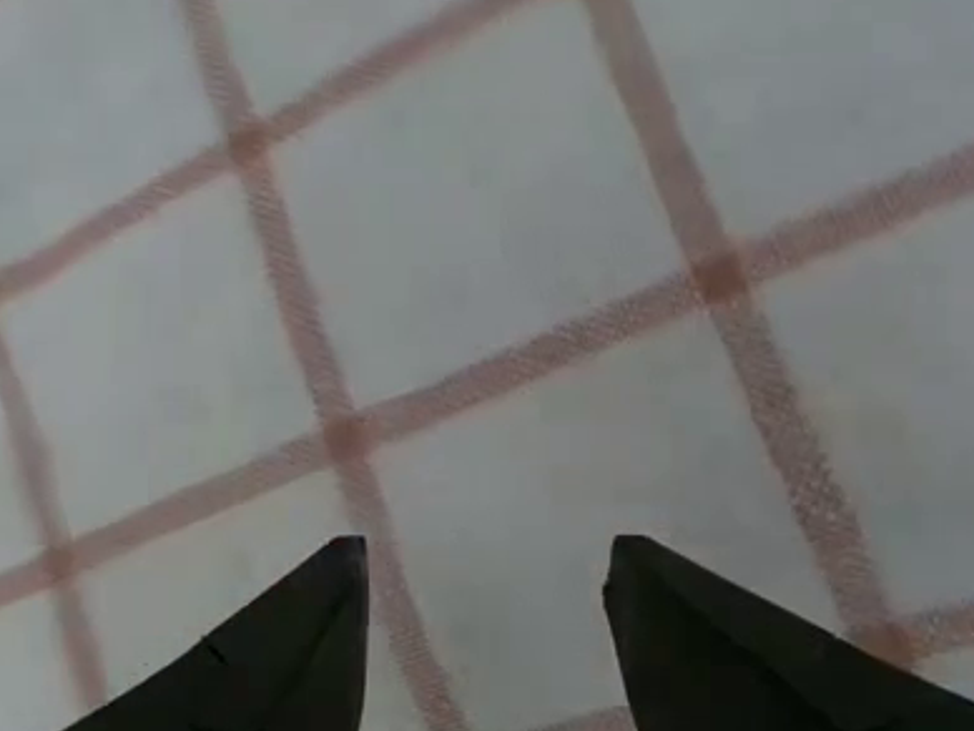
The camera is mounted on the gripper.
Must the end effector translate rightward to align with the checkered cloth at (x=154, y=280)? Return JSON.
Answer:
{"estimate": false}
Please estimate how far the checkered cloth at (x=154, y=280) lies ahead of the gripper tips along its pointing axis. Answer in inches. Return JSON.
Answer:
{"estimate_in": 3.6}
